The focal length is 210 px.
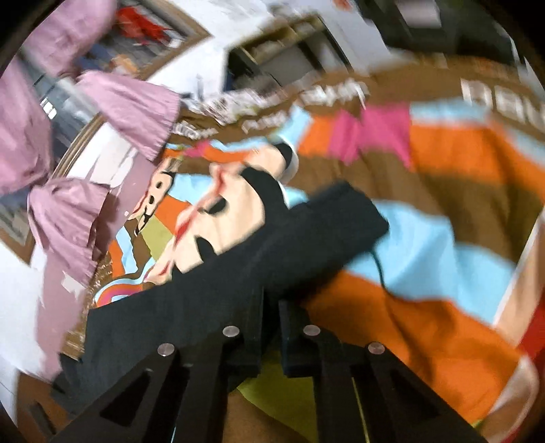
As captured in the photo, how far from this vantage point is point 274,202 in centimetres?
28.6

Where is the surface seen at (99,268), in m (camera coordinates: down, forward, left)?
(0.133, 0.660, 0.710)

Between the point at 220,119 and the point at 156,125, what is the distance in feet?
1.25

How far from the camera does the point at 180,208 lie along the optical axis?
0.52m

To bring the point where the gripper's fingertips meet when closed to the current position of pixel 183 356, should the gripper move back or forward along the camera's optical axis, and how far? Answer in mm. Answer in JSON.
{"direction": "back", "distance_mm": 64}

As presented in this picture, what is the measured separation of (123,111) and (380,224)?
3.754 feet

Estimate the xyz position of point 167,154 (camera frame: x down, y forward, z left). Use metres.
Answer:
(-0.376, 0.825, 0.463)

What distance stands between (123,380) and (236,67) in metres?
1.15

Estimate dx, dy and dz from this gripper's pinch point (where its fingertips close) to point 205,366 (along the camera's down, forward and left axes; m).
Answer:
(0.006, -0.072, 0.022)

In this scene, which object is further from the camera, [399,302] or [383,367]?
[399,302]

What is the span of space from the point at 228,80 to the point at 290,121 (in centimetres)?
71.0

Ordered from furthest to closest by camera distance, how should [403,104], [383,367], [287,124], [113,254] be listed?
1. [113,254]
2. [287,124]
3. [403,104]
4. [383,367]

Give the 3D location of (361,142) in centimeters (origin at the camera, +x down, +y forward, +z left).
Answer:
(-12.0, 23.0, -11.9)

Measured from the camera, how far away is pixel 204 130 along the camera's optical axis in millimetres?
712

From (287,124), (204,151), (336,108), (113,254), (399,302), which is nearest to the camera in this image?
(399,302)

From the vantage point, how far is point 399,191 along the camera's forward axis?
0.564ft

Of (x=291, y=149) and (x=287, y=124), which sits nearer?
(x=291, y=149)

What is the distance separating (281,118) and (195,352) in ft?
1.64

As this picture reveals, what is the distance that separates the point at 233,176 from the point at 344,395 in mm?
335

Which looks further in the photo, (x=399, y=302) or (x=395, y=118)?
(x=395, y=118)

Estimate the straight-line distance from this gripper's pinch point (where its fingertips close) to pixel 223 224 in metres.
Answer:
0.18

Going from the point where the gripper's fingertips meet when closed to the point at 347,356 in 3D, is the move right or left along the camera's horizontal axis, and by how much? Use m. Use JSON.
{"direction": "right", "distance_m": 0.029}

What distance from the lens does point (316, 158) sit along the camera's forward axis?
0.28 meters

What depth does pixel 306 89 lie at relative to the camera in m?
0.40

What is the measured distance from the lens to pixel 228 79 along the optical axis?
772 millimetres

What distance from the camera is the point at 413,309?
117mm

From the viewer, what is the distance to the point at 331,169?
0.25 m
